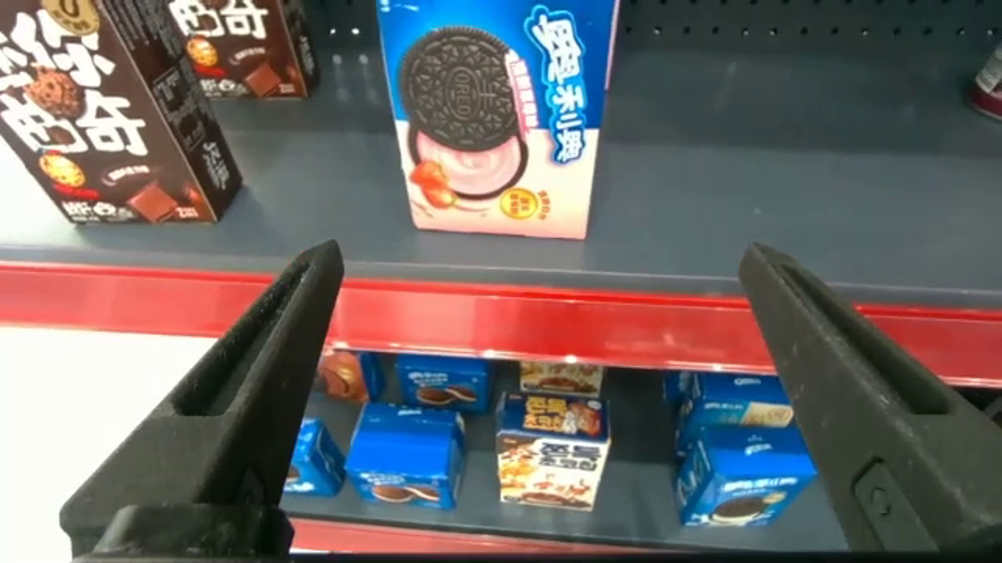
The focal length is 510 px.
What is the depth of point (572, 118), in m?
0.233
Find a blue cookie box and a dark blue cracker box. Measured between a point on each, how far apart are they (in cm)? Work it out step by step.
Blue cookie box: at (318, 460), depth: about 55.2 cm
Dark blue cracker box: at (404, 455), depth: about 53.9 cm
Gap across the image: about 9.8 cm
Depth gap = 55.2 - 53.9 = 1.3 cm
Total distance = sqrt(gap across the image^2 + depth gap^2) = sqrt(9.8^2 + 1.3^2) = 9.9 cm
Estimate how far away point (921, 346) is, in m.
0.255
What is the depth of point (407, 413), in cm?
56.9
